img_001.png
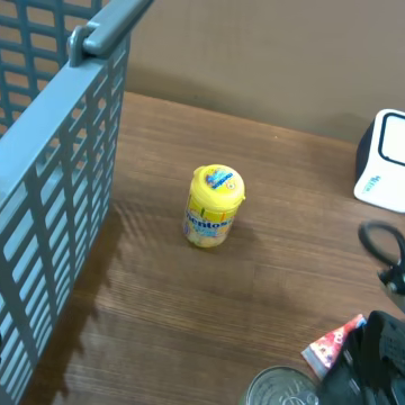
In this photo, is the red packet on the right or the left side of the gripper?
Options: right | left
right

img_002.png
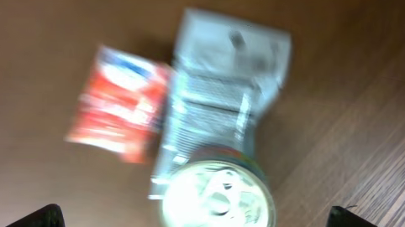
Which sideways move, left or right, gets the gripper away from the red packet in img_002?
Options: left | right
right

